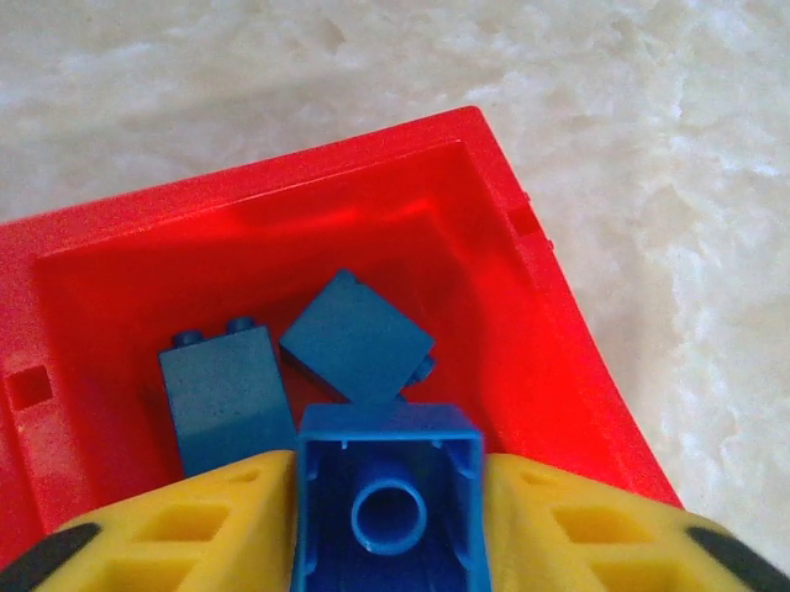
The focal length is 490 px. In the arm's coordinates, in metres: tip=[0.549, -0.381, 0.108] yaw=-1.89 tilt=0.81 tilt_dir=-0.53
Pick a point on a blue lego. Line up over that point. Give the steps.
Blue lego: pixel (389, 481)
Spot straight below the gripper: (391, 477)
Offset right in the image ~ -0.003 m
Offset up in the image ~ -0.001 m
Image right, in the arm's axes = (cos(yaw), sin(yaw)) = (cos(-1.89), sin(-1.89)) = (-0.314, -0.949)
Image up, in the arm's axes = (-sin(yaw), cos(yaw)) = (0.949, -0.314)
Move = offset right * image right + offset up * image up = -0.003 * (-0.314, -0.949) + (-0.001) * (0.949, -0.314) = (0.000, 0.003) m
Goal = tip + move = (0.549, -0.381) + (0.000, 0.003) = (0.549, -0.378) m
Length of the move = sqrt(0.000**2 + 0.003**2) = 0.003 m
Lined up to begin with (within 0.02 m)? 0.003 < 0.02, so yes
